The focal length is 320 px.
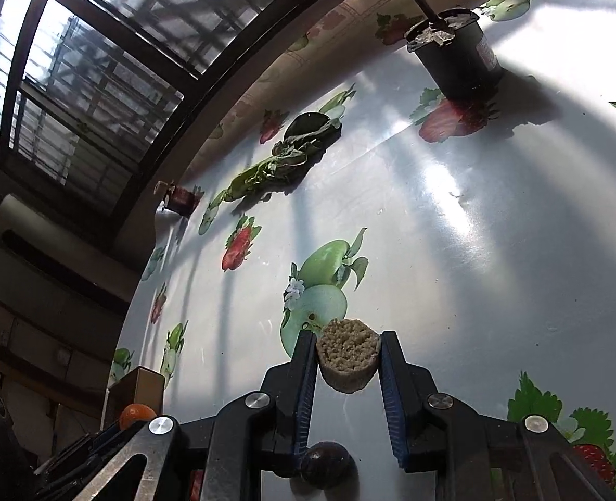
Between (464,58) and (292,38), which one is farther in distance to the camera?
(292,38)

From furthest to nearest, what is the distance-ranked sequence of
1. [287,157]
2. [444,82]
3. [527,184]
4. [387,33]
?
[387,33] → [287,157] → [444,82] → [527,184]

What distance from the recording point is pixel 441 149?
198 millimetres

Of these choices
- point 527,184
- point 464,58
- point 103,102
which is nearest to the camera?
point 527,184

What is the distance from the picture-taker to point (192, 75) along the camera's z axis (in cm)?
120.1

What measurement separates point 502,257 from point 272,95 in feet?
1.626

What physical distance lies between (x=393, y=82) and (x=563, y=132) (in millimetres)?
210

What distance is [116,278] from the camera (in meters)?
1.817

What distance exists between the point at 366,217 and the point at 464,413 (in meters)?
0.169

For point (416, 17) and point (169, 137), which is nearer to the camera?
point (416, 17)

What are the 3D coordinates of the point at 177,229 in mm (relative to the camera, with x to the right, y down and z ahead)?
(-297, -47, 681)

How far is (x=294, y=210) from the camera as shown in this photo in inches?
11.87

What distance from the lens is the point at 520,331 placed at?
109 millimetres

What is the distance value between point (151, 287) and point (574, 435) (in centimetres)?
69.1

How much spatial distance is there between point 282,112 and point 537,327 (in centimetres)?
50.5

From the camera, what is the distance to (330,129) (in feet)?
1.058

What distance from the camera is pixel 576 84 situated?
13.0 cm

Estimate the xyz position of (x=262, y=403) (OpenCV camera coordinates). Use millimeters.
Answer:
(-13, 40, 77)

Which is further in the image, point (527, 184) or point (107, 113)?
point (107, 113)

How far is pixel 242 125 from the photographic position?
57.5 cm

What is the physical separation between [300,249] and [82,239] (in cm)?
213.2

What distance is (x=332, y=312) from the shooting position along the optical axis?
0.201 meters

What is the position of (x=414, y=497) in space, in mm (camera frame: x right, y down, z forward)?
(43, 108, 103)
